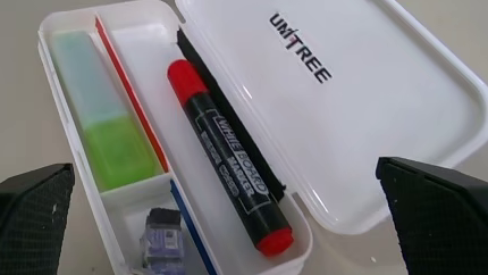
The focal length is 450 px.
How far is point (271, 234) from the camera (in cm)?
20.0
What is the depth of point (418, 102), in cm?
18.3
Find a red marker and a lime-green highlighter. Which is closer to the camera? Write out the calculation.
Red marker: at (263, 221), depth ≈ 20.2 cm
Lime-green highlighter: at (120, 155), depth ≈ 22.8 cm
Depths: 20.2 < 22.8
Closer to the camera: red marker
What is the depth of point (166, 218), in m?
0.20
